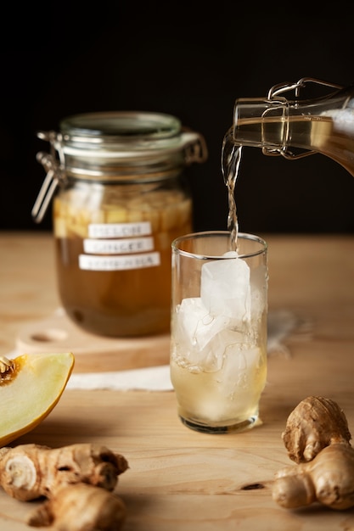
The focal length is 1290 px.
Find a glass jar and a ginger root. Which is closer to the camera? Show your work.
Glass jar: pixel (117, 215), depth ≈ 97.6 cm
Ginger root: pixel (80, 510), depth ≈ 73.3 cm
Depths: 73.3 < 97.6
Closer: ginger root
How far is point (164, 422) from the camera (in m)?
0.882
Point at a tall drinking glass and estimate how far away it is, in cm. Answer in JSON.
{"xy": [219, 329], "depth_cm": 83.8}
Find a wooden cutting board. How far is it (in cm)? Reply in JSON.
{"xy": [92, 346], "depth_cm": 98.3}
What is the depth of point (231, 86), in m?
1.253
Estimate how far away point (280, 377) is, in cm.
94.9
